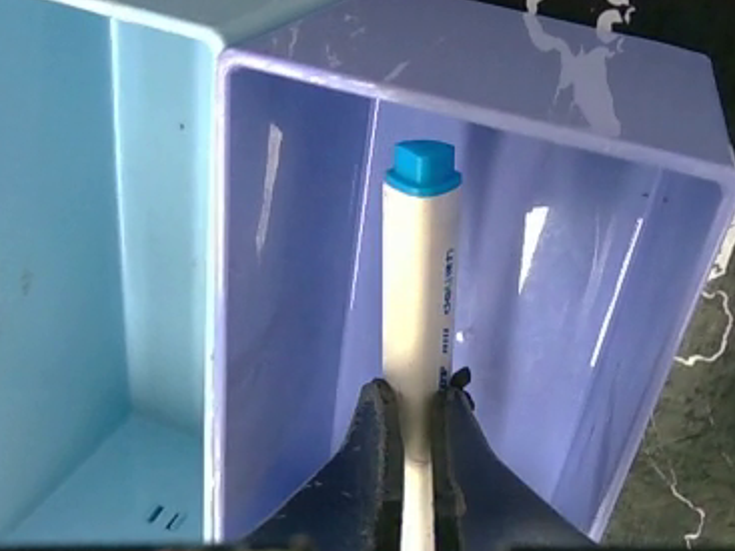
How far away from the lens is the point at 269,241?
0.146 meters

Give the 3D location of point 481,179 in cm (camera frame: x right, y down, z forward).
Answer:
(2.7, -2.2, 18.4)

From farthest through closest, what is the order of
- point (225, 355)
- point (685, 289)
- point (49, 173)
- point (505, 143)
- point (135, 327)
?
point (135, 327), point (49, 173), point (505, 143), point (225, 355), point (685, 289)

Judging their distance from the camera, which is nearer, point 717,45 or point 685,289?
point 685,289

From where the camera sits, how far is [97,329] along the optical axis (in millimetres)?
238

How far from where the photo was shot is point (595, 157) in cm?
17.1

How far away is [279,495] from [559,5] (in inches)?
5.26

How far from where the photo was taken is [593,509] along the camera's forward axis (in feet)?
0.451

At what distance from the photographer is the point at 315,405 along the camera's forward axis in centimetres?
20.7

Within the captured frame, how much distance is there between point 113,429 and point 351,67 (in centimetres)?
18.7

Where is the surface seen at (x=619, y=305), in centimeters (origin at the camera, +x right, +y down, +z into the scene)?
(6.1, 0.7, 18.4)

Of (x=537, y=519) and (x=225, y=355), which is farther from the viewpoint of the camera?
(x=225, y=355)

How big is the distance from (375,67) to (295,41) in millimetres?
15

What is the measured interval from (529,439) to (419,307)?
0.101m

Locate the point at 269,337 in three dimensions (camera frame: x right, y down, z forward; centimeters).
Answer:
(-2.0, 1.3, 16.1)

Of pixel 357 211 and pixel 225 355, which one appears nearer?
pixel 225 355

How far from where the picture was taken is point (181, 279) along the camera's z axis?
235 millimetres

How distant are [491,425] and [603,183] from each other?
78 mm

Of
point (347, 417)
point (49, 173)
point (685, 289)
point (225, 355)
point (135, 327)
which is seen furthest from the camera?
point (135, 327)

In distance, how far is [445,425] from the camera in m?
0.119

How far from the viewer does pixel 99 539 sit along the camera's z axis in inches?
8.99

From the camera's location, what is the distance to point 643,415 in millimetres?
117

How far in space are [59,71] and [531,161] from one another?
11.2cm
